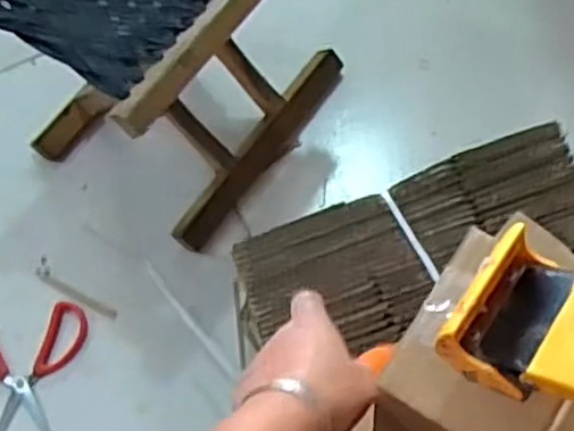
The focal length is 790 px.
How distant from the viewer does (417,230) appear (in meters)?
0.660

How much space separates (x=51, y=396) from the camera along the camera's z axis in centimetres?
86.1

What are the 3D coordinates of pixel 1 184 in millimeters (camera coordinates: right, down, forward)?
(-349, -34, 995)

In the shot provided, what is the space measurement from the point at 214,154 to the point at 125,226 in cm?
13.4

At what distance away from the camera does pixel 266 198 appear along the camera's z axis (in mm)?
959

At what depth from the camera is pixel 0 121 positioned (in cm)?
105.3

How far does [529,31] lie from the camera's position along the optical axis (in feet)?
3.507

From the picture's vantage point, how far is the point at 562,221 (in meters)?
0.664

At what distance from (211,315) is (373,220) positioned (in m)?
0.291

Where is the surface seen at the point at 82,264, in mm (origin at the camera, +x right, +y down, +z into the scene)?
(-238, 60, 933)

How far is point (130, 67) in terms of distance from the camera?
740 mm

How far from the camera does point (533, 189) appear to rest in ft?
2.180

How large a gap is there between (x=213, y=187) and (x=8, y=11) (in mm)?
280

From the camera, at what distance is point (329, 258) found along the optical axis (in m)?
0.654

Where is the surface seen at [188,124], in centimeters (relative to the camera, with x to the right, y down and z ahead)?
(-11.3, -10.1, 93.2)

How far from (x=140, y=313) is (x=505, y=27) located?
1.983 ft
